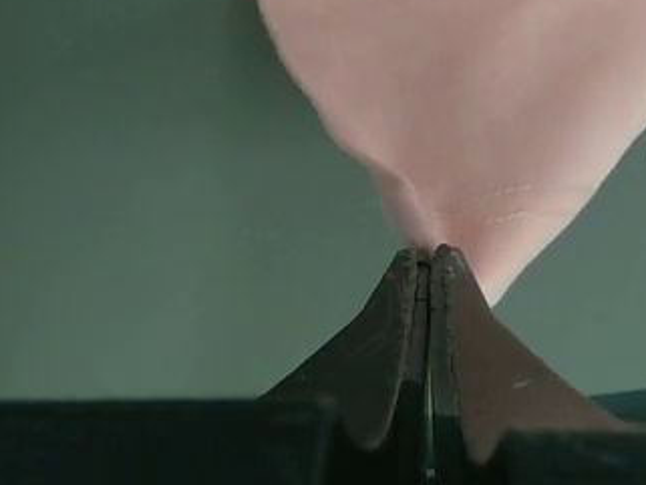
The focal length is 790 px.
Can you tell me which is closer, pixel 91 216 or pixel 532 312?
pixel 91 216

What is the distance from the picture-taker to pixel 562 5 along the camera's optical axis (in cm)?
25.6

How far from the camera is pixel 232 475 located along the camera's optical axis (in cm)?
3.4

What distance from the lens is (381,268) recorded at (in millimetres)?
291

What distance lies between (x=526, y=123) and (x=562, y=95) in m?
0.019

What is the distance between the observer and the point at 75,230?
241 mm

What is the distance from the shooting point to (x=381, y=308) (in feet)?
0.362

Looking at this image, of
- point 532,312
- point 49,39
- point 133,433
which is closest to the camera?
point 133,433

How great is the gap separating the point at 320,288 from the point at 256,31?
0.094 metres

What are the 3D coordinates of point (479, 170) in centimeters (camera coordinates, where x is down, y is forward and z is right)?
(-2.2, 23.6, 4.8)

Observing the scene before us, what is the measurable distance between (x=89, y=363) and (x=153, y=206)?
54 millimetres

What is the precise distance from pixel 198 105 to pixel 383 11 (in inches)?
2.55

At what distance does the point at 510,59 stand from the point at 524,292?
4.51 inches

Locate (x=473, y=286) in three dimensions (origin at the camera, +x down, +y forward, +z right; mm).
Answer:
(7, 120, 23)

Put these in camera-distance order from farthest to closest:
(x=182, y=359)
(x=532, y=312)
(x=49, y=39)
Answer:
(x=532, y=312), (x=182, y=359), (x=49, y=39)

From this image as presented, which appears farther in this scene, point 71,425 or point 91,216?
point 91,216

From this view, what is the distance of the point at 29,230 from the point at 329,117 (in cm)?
9.2

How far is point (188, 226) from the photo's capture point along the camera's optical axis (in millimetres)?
254

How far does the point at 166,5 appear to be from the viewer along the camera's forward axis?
0.742 ft

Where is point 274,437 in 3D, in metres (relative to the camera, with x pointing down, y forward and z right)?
(0.008, 0.035, -0.002)

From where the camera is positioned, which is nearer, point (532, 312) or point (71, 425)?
point (71, 425)

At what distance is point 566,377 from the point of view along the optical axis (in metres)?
0.357

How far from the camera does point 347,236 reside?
280mm
